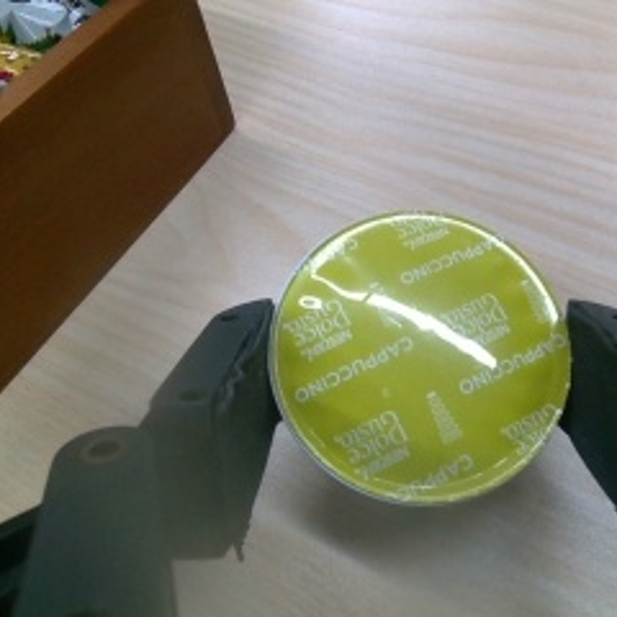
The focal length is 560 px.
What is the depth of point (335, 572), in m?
0.115
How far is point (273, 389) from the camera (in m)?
0.088
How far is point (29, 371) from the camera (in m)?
0.140
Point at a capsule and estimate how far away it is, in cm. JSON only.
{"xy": [420, 353], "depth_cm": 8.7}
